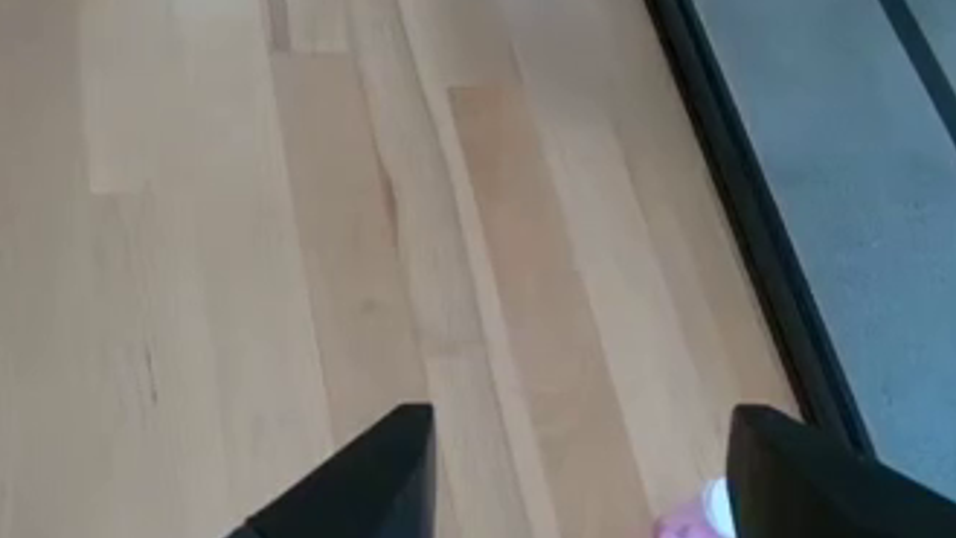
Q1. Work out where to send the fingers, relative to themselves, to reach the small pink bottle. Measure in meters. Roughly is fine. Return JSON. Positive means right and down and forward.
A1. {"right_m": 0.09, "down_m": 0.20, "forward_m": 0.27}

